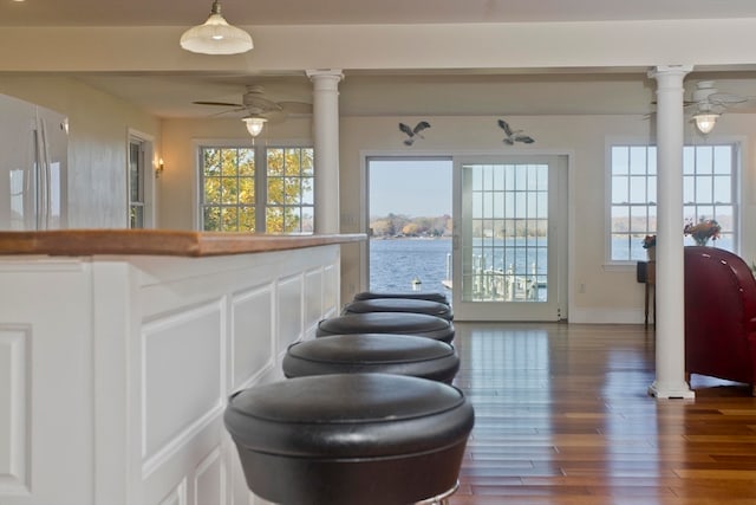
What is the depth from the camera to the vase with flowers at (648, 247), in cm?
747.7
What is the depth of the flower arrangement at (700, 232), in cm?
670.7
